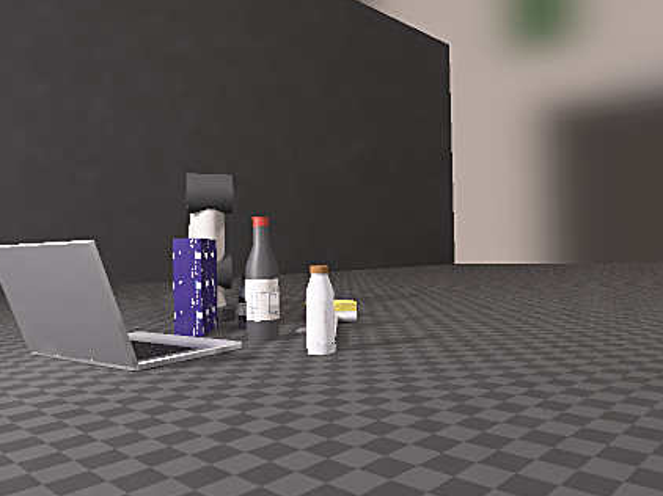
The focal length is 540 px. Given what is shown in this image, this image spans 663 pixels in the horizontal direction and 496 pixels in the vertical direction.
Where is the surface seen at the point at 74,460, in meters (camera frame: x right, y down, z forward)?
(-0.204, 0.171, 0.451)

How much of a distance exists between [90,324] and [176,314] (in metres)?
0.294

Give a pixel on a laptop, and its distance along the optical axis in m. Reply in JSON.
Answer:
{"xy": [82, 310], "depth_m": 0.812}

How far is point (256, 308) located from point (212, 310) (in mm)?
230

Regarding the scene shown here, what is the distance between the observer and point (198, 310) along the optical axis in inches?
43.43

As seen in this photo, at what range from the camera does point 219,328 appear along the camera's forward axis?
47.91 inches

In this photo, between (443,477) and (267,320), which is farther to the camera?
(267,320)

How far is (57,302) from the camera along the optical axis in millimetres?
848

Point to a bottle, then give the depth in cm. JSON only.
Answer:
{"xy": [319, 311], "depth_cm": 86.4}

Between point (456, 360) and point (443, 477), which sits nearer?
point (443, 477)

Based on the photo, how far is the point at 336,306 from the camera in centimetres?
130.8

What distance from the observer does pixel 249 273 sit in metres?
1.017

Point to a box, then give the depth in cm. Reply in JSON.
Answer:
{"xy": [195, 286], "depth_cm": 110.4}

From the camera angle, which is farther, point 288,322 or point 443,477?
point 288,322

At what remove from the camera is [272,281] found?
101.8cm

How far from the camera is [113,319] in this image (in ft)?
2.526

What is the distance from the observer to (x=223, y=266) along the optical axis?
4.415 feet

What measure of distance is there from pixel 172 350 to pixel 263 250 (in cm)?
24.6

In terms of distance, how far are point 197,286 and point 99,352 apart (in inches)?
11.68

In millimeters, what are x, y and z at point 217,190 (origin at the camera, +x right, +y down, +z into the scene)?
(-261, -131, 1281)
